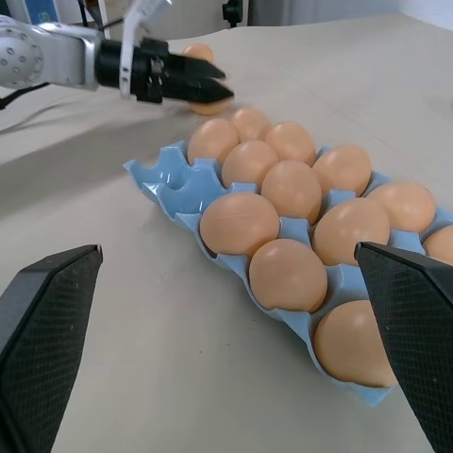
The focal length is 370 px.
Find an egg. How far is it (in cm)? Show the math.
Location: (347, 343)
Edges: (335, 308), (362, 384)
Apparent size = sqrt((362 - 335)^2 + (384 - 308)^2) = 81 px
Actual size ≈ 3.6 cm
Distance = focal length * actual size / apparent size = 370 * 3.6 / 81 = 16.4 cm
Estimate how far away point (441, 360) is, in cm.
6.8
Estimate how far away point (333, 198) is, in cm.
25.0
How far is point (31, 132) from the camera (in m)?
0.423
